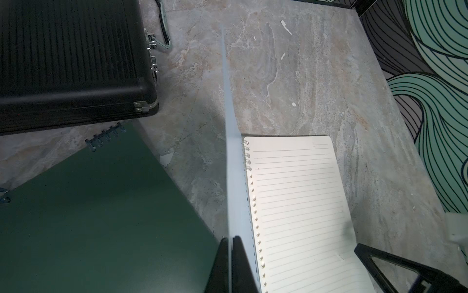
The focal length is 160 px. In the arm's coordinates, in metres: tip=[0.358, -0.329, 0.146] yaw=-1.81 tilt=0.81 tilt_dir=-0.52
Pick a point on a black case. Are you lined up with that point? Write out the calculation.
Black case: at (77, 73)
Going straight down, the gripper lands at: (203, 220)
Offset right in the picture: about -0.140 m
Offset up in the picture: about 0.137 m
Picture right, in the arm's axes = (cos(yaw), sin(yaw)) = (cos(-1.81), sin(-1.81)) = (-0.237, -0.972)
Picture up, in the arm's axes = (-sin(yaw), cos(yaw)) = (0.972, -0.237)
Move = offset right * picture right + offset up * picture up = -0.140 * (-0.237, -0.972) + 0.137 * (0.972, -0.237) = (0.166, 0.104) m
New position = tip + move = (0.358, -0.329) + (0.166, 0.104) = (0.524, -0.225) m
Distance to move = sqrt(0.166^2 + 0.104^2) = 0.196 m
Lined up (within 0.02 m)? 0.196 >= 0.02, so no
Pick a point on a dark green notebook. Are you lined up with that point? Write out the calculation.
Dark green notebook: at (101, 227)
Going straight down, the gripper lands at: (203, 220)
Offset right in the picture: about -0.115 m
Offset up in the picture: about -0.004 m
Picture right, in the arm's axes = (cos(yaw), sin(yaw)) = (cos(-1.81), sin(-1.81)) = (-0.237, -0.972)
Picture up, in the arm's axes = (-sin(yaw), cos(yaw)) = (0.972, -0.237)
Move = offset right * picture right + offset up * picture up = -0.115 * (-0.237, -0.972) + (-0.004) * (0.972, -0.237) = (0.023, 0.113) m
New position = tip + move = (0.358, -0.329) + (0.023, 0.113) = (0.381, -0.216) m
Distance to move = sqrt(0.023^2 + 0.113^2) = 0.115 m
Lined up (within 0.02 m)? 0.115 >= 0.02, so no
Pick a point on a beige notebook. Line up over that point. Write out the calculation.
Beige notebook: at (304, 237)
Going straight down, the gripper lands at: (203, 220)
Offset right in the picture: about 0.154 m
Offset up in the picture: about -0.028 m
Picture right, in the arm's axes = (cos(yaw), sin(yaw)) = (cos(-1.81), sin(-1.81)) = (-0.237, -0.972)
Picture up, in the arm's axes = (-sin(yaw), cos(yaw)) = (0.972, -0.237)
Move = offset right * picture right + offset up * picture up = 0.154 * (-0.237, -0.972) + (-0.028) * (0.972, -0.237) = (-0.064, -0.143) m
New position = tip + move = (0.358, -0.329) + (-0.064, -0.143) = (0.294, -0.472) m
Distance to move = sqrt((-0.064)^2 + (-0.143)^2) = 0.157 m
Lined up before moving (within 0.02 m)? 0.157 >= 0.02, so no
